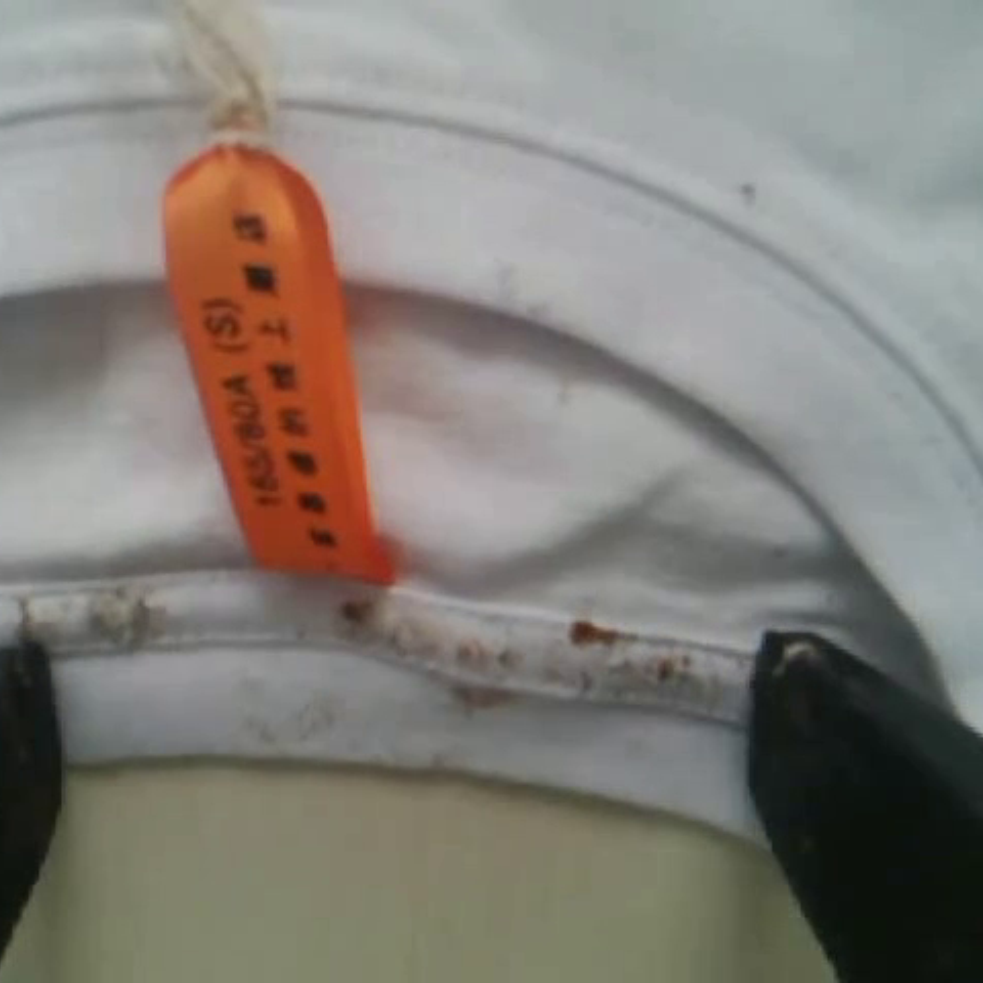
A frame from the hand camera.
1. teleop check: sideways distance from claw to the orange tag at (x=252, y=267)? Tell me briefly.
Roughly 1.4 centimetres left for the orange tag.
2. What's the depth to the orange tag? Tell me briefly.
It's about 9.3 centimetres away.
3. am I lined up on the white T-shirt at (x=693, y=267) to within 3 centimetres
(yes/no)
No.
4. From the tips of the fingers, how far forward along the approach axis is the white T-shirt? Tell me briefly.
0.7 centimetres forward.
